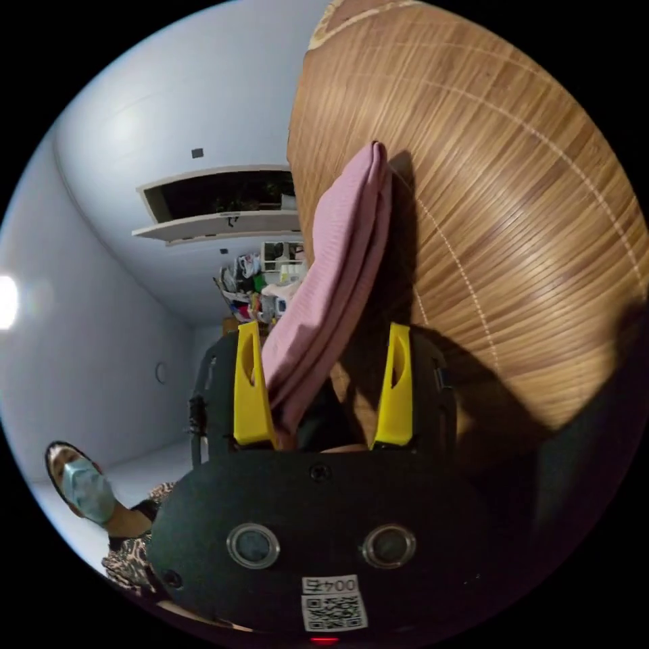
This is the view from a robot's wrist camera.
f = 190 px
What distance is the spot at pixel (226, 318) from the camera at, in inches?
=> That's 183.0 inches.
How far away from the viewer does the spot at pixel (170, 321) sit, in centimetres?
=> 376.0 centimetres or so.
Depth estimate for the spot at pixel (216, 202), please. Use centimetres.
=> 239.4 centimetres from the camera.
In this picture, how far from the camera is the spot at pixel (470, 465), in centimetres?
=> 12.0 centimetres.
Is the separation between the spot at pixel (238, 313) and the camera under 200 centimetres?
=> no
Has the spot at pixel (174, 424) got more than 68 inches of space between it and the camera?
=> yes
